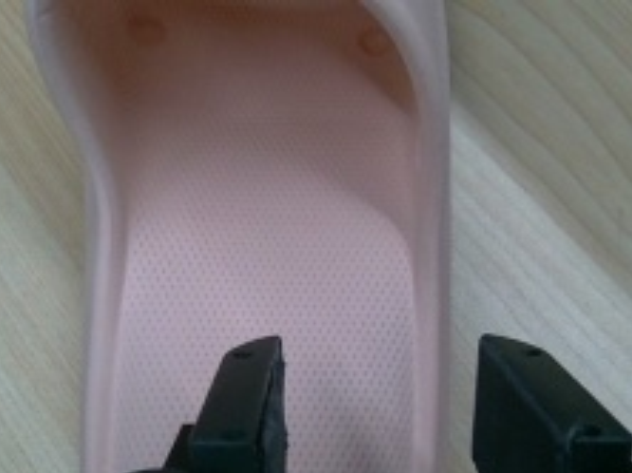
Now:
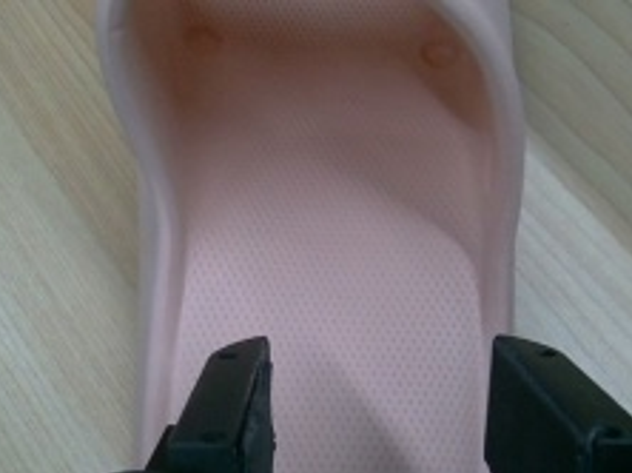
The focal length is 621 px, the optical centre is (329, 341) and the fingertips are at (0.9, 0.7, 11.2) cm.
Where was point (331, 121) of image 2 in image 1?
[271, 108]
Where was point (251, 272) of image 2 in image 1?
[194, 253]
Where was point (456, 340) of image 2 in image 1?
[394, 321]
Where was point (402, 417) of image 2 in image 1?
[343, 397]
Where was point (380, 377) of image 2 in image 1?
[321, 359]
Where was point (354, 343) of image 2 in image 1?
[295, 323]
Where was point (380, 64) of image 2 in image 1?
[318, 53]
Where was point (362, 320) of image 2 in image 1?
[303, 301]
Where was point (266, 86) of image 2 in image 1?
[207, 75]
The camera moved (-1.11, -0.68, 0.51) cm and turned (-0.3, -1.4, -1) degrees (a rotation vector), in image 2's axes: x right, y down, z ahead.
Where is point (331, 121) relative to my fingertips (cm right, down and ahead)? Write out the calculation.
Match in image 1: (271, 108)
Lens distortion: small
Corrected for the turn = (271, 108) rotated by (0.3, 1.4, 1) degrees = (290, 104)
Parallax in x = 290 - 331 = -41 px
Pixels from centre = 290 - 329 = -39 px
Depth = (focal length * move right - pixels from centre * move ahead) / parallax = (621 * (-1.11) - (-39) * 0.51) / (-41) = (-689.31 - (-19.89)) / (-41) = -669.42 / (-41) = 16.3 cm
Right of the camera = (x - centre x) * depth / focal length = (331 - 329) * 16.3 / 621 = 0.1 cm
Down from the camera = (y - centre y) * depth / focal length = (121 - 341) * 16.3 / 621 = -5.8 cm
Offset = (right, down, depth) - fingertips = (0.1, -5.8, 16.3) - (0.9, 0.7, 11.2) = (-0.8, -6.5, 5.1) cm
Between the fingers? no
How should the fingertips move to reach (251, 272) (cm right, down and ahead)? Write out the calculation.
Match in image 1: (194, 253)
Lens distortion: small
Corrected for the turn = (194, 253) rotated by (0.3, 1.4, 1) degrees = (211, 248)
Parallax in x = 211 - 251 = -40 px
Pixels from centre = 211 - 329 = -118 px
Depth = (focal length * move right - pixels from centre * move ahead) / parallax = (621 * (-1.11) - (-118) * 0.51) / (-40) = (-689.31 - (-60.18)) / (-40) = -629.13 / (-40) = 15.7 cm
Right of the camera = (x - centre x) * depth / focal length = (251 - 329) * 15.7 / 621 = -2.0 cm
Down from the camera = (y - centre y) * depth / focal length = (272 - 341) * 15.7 / 621 = -1.7 cm
Offset = (right, down, depth) - fingertips = (-2.0, -1.7, 15.7) - (0.9, 0.7, 11.2) = (-2.9, -2.4, 4.5) cm
Between the fingers? no
